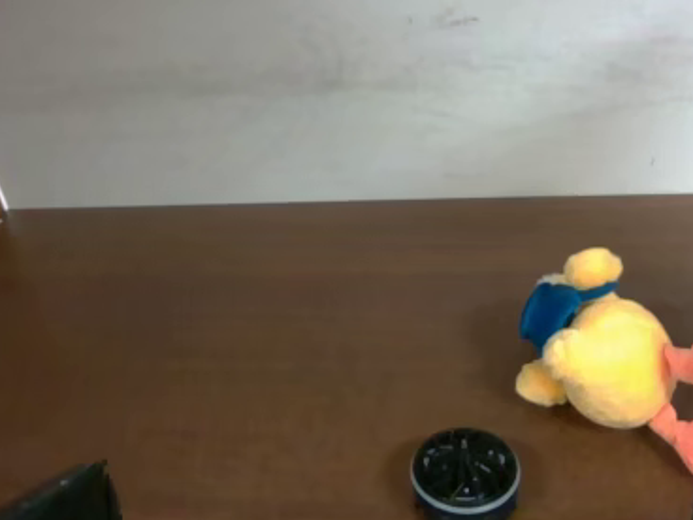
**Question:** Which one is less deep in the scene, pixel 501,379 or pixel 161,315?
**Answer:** pixel 501,379

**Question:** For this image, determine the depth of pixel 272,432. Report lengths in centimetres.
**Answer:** 35.5 cm

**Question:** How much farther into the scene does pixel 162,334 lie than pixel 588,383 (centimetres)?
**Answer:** 17.0 cm

